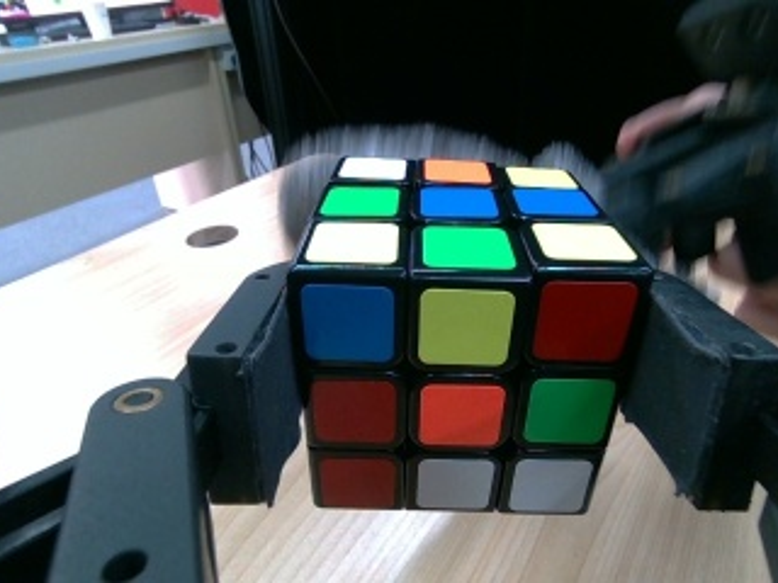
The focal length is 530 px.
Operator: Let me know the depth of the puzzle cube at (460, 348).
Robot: 9.2 cm.
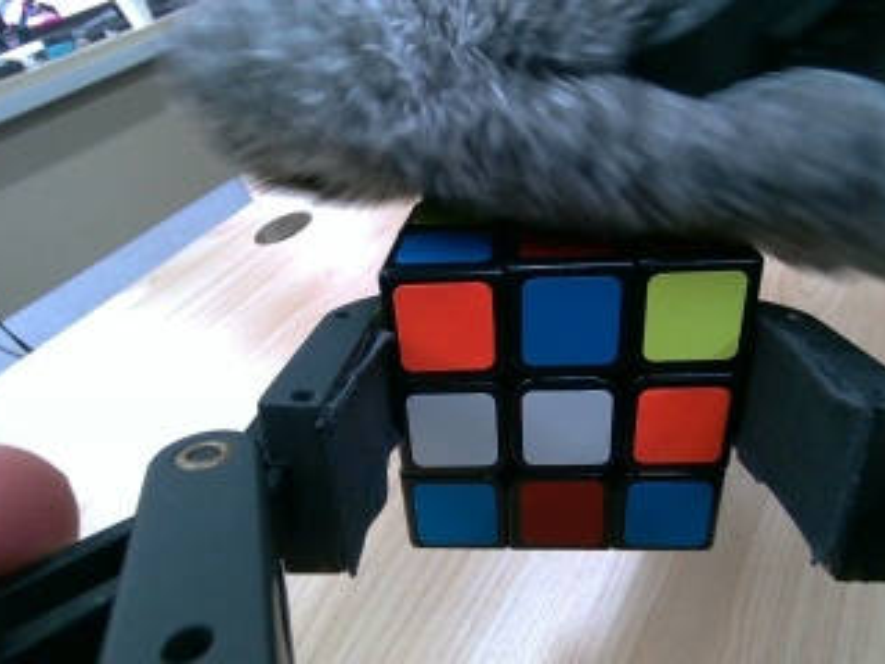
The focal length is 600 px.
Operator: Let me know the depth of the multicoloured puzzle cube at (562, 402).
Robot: 9.7 cm.
